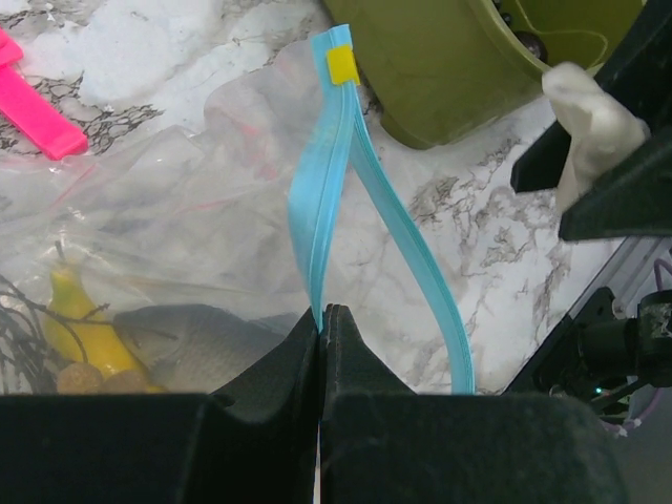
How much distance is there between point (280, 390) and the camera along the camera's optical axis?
79mm

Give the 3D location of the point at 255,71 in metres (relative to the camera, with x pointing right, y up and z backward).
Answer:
(-0.071, 0.159, -0.405)

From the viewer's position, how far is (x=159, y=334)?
301 millimetres

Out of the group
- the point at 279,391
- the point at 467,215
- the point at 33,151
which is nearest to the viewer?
the point at 279,391

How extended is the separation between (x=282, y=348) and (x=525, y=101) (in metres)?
0.355

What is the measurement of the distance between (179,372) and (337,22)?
35.4 cm

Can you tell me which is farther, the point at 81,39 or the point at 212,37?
the point at 212,37

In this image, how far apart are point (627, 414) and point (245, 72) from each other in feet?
1.864

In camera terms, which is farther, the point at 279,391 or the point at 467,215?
the point at 467,215

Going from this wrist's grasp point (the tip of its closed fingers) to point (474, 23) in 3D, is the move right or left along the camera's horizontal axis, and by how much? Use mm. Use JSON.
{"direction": "right", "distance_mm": 103}

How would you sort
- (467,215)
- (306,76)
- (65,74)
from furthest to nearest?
(467,215) > (306,76) > (65,74)

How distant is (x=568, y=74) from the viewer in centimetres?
15.4

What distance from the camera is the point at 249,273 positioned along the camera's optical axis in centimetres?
35.1

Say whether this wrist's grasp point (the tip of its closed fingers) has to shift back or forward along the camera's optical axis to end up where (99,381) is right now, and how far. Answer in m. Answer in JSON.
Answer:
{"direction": "forward", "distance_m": 0.130}

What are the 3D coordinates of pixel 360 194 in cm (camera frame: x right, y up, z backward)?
(2.3, 5.3, -42.7)

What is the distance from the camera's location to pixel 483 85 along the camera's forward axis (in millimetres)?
359

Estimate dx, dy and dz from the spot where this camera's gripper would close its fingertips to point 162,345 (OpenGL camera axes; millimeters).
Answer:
(-110, -41, -149)

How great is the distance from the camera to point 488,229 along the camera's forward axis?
50.3 cm

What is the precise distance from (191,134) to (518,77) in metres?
0.254

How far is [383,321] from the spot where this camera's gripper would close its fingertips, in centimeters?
26.2

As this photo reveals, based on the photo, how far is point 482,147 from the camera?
1.752 feet

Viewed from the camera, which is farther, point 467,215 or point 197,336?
point 467,215

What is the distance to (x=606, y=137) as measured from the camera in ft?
0.466

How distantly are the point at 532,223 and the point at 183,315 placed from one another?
422 mm

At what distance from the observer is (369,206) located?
1.402 ft

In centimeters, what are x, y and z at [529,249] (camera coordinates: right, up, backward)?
(22.8, 0.3, -52.9)

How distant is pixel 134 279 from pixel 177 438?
0.307 m
